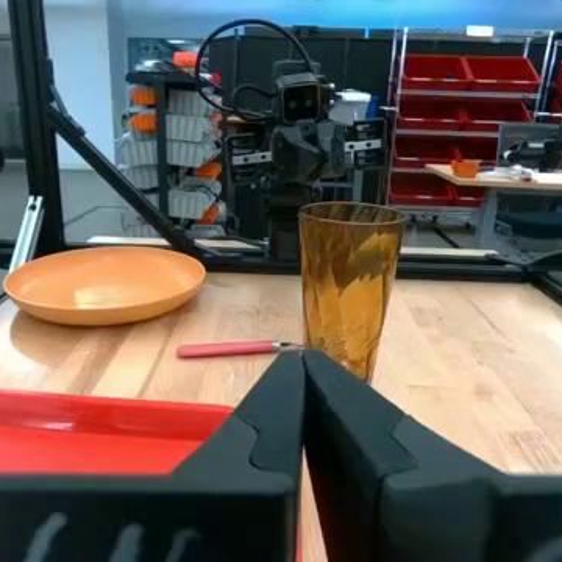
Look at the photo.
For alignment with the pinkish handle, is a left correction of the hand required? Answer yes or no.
yes
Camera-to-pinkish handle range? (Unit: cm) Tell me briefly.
It's 50.8cm away.
